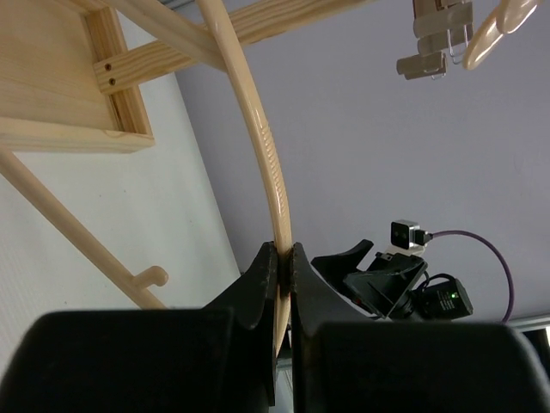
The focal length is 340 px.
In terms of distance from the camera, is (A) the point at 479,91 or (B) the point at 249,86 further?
(A) the point at 479,91

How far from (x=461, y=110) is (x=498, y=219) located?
289 mm

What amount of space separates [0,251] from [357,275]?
39.3cm

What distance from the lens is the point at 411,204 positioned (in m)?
0.862

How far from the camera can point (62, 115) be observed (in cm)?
43.3

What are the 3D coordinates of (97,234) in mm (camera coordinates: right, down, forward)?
(-243, 37, 446)

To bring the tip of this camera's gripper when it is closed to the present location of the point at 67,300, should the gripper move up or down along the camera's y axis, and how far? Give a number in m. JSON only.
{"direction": "down", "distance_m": 0.087}

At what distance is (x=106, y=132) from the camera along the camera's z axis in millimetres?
439

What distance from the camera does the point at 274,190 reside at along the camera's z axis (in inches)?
4.77

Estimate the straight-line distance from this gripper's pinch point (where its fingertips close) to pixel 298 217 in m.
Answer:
0.770

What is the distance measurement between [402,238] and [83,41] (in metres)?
0.583

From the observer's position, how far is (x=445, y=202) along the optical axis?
2.778 ft

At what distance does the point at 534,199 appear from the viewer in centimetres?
81.0

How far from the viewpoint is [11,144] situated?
12.97 inches

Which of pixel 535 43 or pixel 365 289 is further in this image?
pixel 535 43

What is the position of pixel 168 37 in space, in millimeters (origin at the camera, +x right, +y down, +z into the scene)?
(-34, -51, 101)

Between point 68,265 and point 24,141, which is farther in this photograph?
point 68,265

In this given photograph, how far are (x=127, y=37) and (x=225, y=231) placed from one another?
1.616ft

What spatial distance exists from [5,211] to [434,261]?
887 millimetres

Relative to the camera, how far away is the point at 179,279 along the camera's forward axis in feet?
2.014

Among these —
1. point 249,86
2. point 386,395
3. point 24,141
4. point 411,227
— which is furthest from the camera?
point 411,227

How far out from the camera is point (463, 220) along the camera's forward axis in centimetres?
84.8

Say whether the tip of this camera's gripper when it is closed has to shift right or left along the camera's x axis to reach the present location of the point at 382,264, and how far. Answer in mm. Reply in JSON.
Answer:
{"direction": "right", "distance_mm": 161}

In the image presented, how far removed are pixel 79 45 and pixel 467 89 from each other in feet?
2.630

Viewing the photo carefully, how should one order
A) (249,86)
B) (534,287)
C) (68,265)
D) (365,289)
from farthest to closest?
(534,287)
(365,289)
(68,265)
(249,86)

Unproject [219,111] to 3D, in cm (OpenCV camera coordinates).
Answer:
(-15.9, -25.4, 89.1)

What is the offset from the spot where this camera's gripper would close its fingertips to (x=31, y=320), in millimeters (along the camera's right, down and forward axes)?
(-249, 94, 182)
